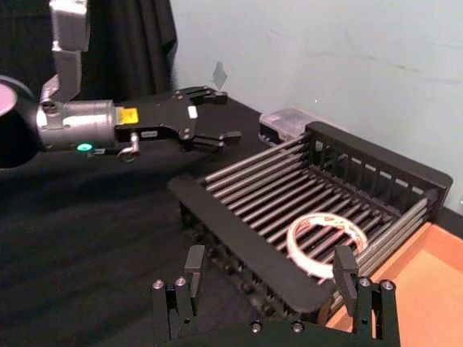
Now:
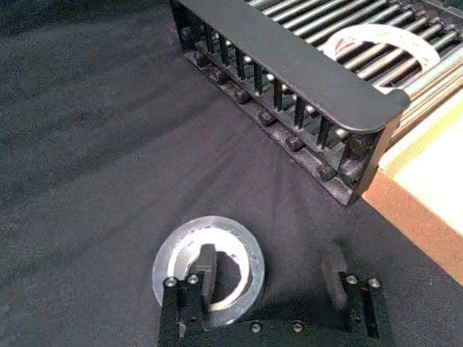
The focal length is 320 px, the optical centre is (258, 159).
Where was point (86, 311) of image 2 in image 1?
out of view
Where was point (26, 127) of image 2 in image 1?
[55, 295]
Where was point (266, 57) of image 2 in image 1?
[248, 257]
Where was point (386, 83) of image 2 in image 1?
[333, 257]
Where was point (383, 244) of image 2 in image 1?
out of view
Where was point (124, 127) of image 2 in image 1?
[136, 295]
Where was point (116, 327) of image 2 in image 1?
out of view
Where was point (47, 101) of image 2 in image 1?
[74, 271]
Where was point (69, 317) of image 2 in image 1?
out of view
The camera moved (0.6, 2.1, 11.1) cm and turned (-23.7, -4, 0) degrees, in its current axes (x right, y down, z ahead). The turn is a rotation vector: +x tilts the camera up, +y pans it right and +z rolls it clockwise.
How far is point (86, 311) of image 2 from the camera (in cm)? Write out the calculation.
Match in image 1: out of view, so can't triangulate
Depth by eye ≈ 17.9 cm
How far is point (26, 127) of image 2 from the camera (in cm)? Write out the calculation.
Match in image 1: (55, 295)
Lens distortion: small
Without the rotation = (55, 295) rotated by (23.7, 4, 0) degrees = (99, 153)
Parallax in x = 99 - 26 = 73 px
Pixels from centre = 99 - 258 = -159 px
Depth = (focal length * move right - pixels from centre * move ahead) / parallax = (320 * 0.6 - (-159) * 11.1) / 73 = (192 - (-1764.9)) / 73 = 1956.9 / 73 = 26.8 cm
